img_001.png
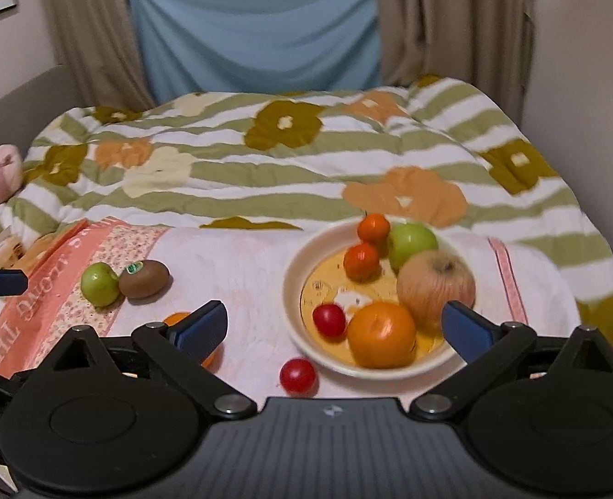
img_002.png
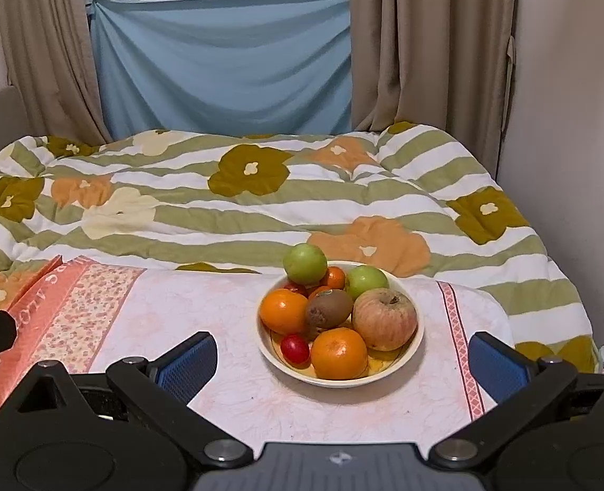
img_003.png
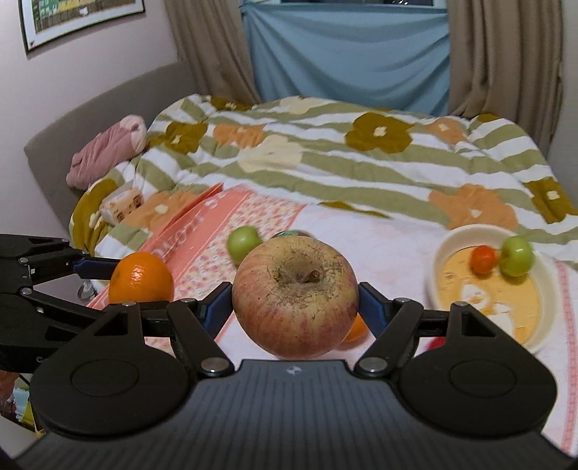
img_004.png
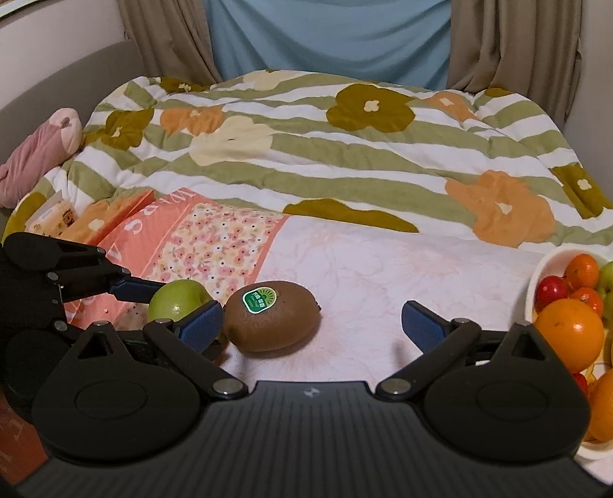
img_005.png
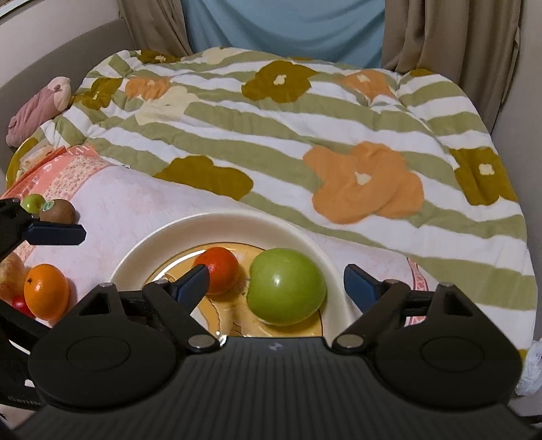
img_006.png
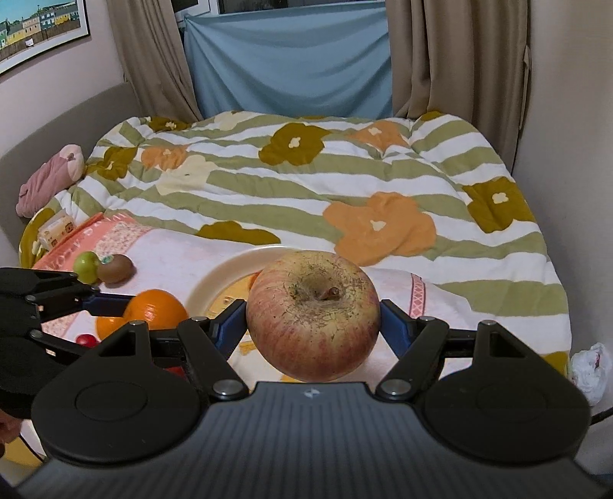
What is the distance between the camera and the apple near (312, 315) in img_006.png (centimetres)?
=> 11.1 cm
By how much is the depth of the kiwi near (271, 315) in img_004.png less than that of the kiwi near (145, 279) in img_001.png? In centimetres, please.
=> 19.5 cm
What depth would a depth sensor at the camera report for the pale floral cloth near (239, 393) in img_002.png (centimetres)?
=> 40.1 cm
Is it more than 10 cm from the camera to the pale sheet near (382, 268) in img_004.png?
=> Yes
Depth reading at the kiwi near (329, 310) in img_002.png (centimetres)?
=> 40.7 cm
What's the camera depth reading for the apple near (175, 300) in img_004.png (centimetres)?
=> 16.5 cm
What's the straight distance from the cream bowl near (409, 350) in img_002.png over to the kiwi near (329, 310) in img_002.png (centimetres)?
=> 9.6 cm
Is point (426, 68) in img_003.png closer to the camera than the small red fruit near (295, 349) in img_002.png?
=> No
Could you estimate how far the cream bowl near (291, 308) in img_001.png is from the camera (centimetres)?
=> 32.8 cm
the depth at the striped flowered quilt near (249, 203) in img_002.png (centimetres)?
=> 104.9 cm
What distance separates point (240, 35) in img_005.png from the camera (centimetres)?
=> 117.8 cm
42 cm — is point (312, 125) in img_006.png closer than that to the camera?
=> No
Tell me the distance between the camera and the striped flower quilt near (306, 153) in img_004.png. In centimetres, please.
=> 65.9 cm
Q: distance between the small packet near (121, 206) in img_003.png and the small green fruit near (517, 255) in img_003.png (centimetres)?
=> 97.4 cm
